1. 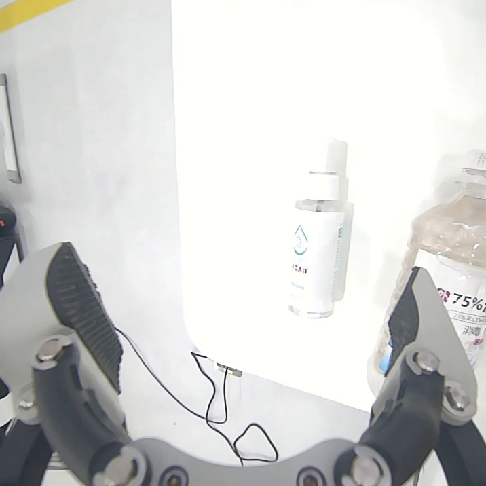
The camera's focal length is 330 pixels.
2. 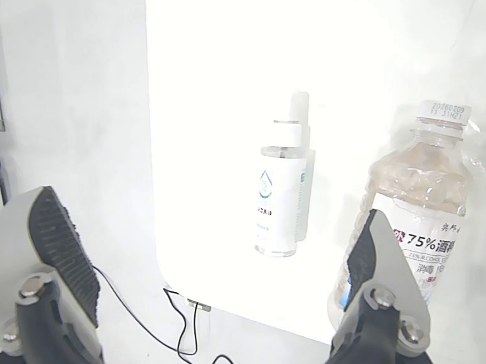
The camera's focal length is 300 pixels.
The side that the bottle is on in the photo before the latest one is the right.
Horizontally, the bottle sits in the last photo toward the right.
